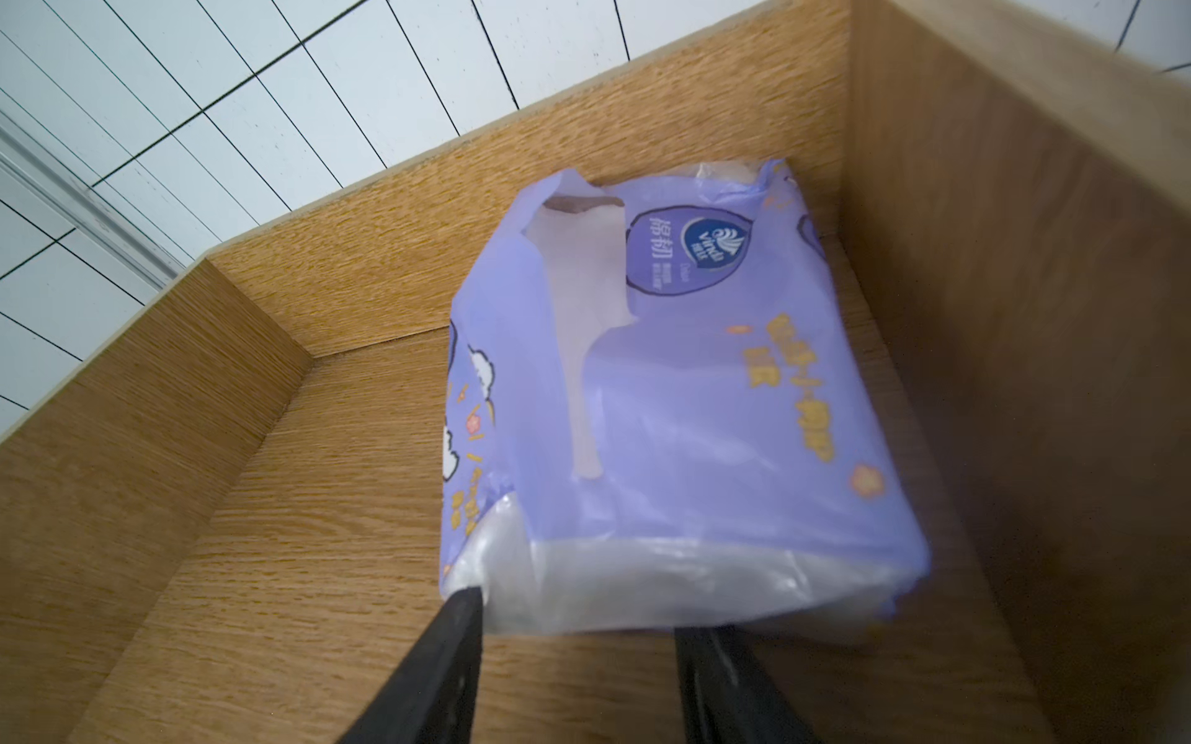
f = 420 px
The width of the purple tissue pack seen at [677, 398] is 0.094 meters.
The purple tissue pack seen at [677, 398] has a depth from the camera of 0.082 meters.
